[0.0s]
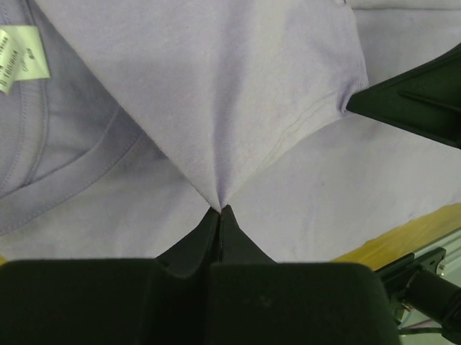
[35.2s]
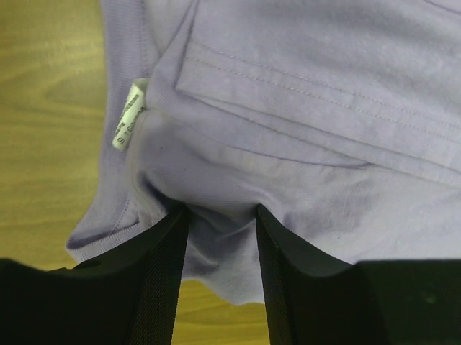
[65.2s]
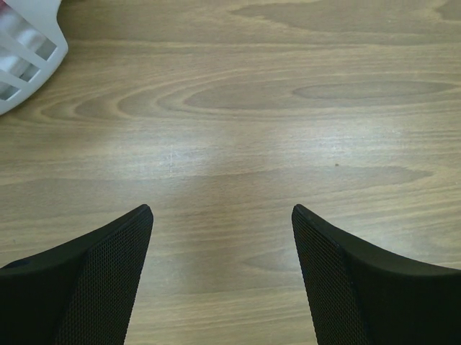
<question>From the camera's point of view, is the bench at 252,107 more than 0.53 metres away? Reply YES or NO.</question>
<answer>NO</answer>
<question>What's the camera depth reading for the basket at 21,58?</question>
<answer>0.186 metres or so.</answer>
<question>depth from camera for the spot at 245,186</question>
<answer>Maybe 0.249 metres.</answer>
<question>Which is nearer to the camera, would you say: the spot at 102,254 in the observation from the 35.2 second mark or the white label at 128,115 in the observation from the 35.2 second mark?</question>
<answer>The spot at 102,254 in the observation from the 35.2 second mark is closer.</answer>
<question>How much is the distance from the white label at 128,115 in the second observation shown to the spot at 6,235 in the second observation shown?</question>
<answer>roughly 0.096 metres</answer>
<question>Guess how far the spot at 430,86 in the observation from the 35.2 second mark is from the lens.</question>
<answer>About 0.139 metres from the camera.</answer>
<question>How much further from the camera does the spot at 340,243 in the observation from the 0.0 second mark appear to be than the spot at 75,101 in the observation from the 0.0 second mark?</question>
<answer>The spot at 340,243 in the observation from the 0.0 second mark sits 0.173 metres further back.</answer>
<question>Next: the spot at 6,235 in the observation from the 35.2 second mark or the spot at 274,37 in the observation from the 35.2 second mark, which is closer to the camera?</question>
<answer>Closer: the spot at 274,37 in the observation from the 35.2 second mark</answer>
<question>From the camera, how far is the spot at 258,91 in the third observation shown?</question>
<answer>About 0.248 metres from the camera.</answer>
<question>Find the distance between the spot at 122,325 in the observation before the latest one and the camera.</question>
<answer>Maybe 0.063 metres.</answer>
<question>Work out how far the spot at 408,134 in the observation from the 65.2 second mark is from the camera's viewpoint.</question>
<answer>That's 0.258 metres.</answer>
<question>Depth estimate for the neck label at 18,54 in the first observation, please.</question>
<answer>Estimated at 0.135 metres.</answer>
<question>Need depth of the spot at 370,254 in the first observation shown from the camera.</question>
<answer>It's roughly 0.376 metres from the lens.</answer>
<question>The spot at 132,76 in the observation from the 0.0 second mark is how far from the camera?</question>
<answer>Close to 0.154 metres.</answer>
